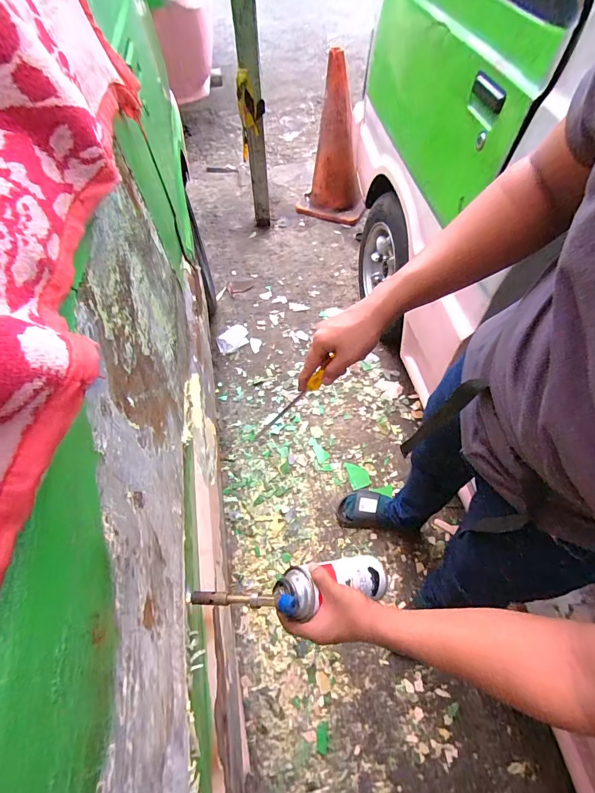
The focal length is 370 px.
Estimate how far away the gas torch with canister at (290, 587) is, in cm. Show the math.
Opposite edges: (192, 604), (376, 558)
Physical span parallel to the image plane ≈ 25.6 cm
Span in pixels = sqrt((376 - 192)^2 + (604 - 558)^2) = 190 px
Depth = focal length * physical span / span in pixels = 370 * 25.6 / 190 = 49.9 cm
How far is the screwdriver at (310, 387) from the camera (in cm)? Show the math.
Opposite edges: (334, 354), (256, 440)
Physical span parallel to the image plane ≈ 16.5 cm
Span in pixels = sqrt((334 - 256)^2 + (440 - 354)^2) = 116 px
Depth = focal length * physical span / span in pixels = 370 * 16.5 / 116 = 52.6 cm
